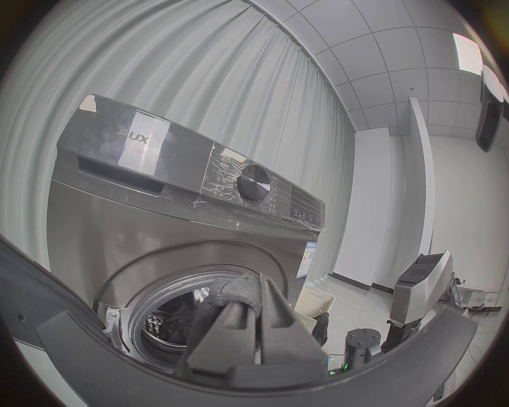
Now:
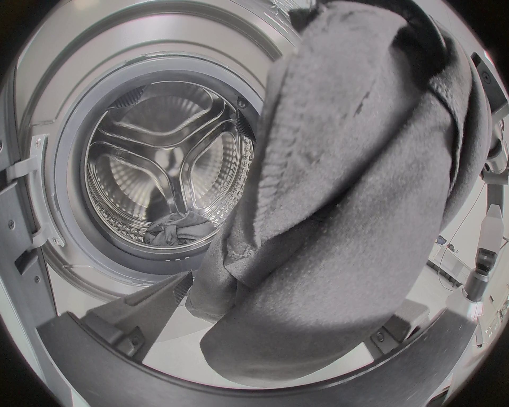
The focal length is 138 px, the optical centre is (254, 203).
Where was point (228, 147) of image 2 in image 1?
hidden
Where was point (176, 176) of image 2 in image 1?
hidden
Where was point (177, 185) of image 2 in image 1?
hidden
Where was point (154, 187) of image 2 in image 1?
hidden
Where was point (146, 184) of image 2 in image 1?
hidden
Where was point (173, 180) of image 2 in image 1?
hidden
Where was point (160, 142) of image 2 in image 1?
hidden
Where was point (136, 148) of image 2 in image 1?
hidden
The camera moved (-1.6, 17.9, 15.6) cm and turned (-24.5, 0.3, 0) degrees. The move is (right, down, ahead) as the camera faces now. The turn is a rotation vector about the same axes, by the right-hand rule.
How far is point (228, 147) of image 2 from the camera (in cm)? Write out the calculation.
In image 1: hidden, so can't triangulate
Estimated depth: about 48.5 cm
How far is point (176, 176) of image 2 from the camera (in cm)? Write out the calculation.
In image 1: hidden, so can't triangulate
Estimated depth: about 38.8 cm
